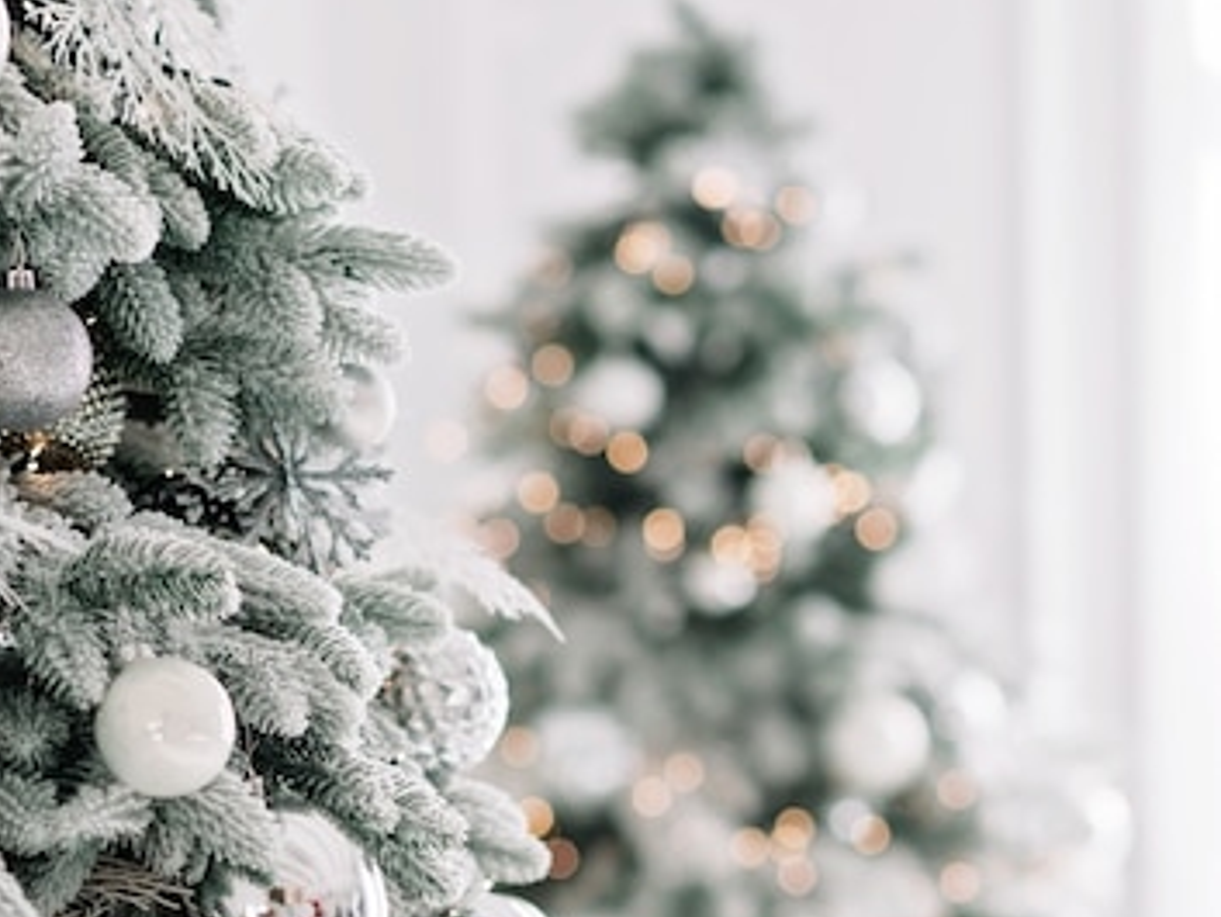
The white ball ornament seen at x=167, y=728 sits 1.96 m from the camera.
Point x=115, y=60 sits 2.09 m from the camera.
Point x=122, y=911 sits 2.09 m from the camera.
Point x=288, y=396 sits 2.14 m from the camera.
Point x=5, y=752 sits 2.01 m from the camera.
